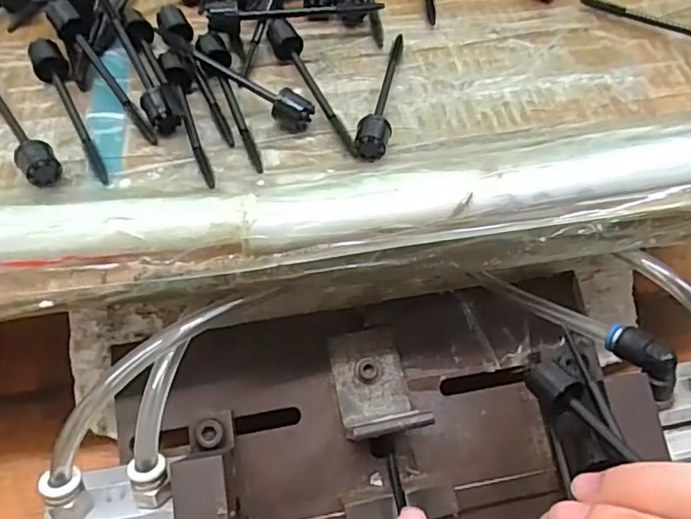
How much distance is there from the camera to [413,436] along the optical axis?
0.985 ft

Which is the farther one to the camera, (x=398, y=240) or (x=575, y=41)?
(x=575, y=41)

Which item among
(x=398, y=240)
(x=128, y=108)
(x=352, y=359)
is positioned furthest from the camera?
(x=352, y=359)

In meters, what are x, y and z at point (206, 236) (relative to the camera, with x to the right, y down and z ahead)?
(-0.053, -0.009, 0.228)

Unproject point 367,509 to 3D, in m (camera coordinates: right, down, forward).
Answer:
(0.010, 0.109, 0.260)

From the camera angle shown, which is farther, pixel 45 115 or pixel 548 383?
pixel 45 115

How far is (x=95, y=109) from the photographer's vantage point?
0.916 ft

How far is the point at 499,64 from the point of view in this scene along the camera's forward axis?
0.305 m

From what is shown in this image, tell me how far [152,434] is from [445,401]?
0.148m

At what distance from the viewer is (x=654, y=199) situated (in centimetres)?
25.2

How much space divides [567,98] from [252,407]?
0.717ft

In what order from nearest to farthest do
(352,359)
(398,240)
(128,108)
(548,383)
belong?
(548,383), (398,240), (128,108), (352,359)

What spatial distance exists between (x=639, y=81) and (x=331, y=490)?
254 millimetres

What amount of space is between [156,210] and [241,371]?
10.9cm

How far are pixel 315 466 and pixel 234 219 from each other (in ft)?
0.442

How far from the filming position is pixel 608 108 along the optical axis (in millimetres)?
289

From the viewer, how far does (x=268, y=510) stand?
0.934 feet

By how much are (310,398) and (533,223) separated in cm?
13.8

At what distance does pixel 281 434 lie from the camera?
0.294 metres

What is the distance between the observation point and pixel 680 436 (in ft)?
0.839

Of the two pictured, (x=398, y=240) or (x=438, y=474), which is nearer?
(x=398, y=240)

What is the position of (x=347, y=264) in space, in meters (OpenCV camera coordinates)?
(0.001, 0.002, 0.245)

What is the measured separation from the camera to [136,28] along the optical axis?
29.4cm
